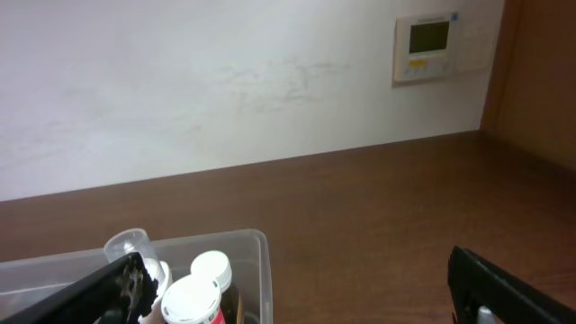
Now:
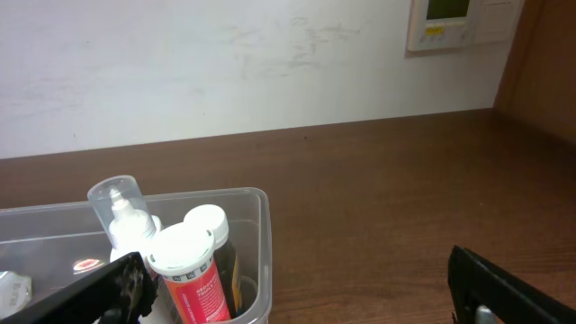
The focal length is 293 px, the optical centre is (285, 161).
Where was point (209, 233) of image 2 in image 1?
[215, 284]
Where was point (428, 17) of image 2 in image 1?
[411, 51]
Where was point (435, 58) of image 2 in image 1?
[420, 87]
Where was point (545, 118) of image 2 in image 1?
[528, 139]
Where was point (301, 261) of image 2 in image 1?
[300, 294]
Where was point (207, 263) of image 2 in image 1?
[214, 312]
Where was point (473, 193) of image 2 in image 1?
[463, 219]
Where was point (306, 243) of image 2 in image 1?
[305, 276]
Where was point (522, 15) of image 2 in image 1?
[497, 45]
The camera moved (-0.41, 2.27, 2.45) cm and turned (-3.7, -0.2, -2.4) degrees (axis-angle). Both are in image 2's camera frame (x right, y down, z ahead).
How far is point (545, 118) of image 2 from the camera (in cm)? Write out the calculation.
Match in image 1: (528, 139)
Lens distortion: small
Corrected for the turn = (528, 139) rotated by (3.7, 0.2, 2.4) degrees = (532, 130)
Parallax in x = 532 − 545 = -13 px
Pixels from centre = 532 − 285 = 247 px
Depth = (focal length × move right − pixels from centre × move ahead) ÷ parallax = (293 × (-0.41) − 247 × 2.45) ÷ (-13) = (-120.13 − 605.15) ÷ (-13) = -725.28 ÷ (-13) = 55.8 cm
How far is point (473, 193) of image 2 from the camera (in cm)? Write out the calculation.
Match in image 1: (463, 219)
Lens distortion: small
Corrected for the turn = (463, 219) rotated by (3.7, 0.2, 2.4) degrees = (460, 207)
Parallax in y = 207 − 193 = 14 px
Pixels from centre = 207 − 161 = 46 px
Depth = (focal length × move down − pixels from centre × move ahead) ÷ parallax = (293 × 2.27 − 46 × 2.45) ÷ 14 = (665.11 − 112.7) ÷ 14 = 552.41 ÷ 14 = 39.5 cm
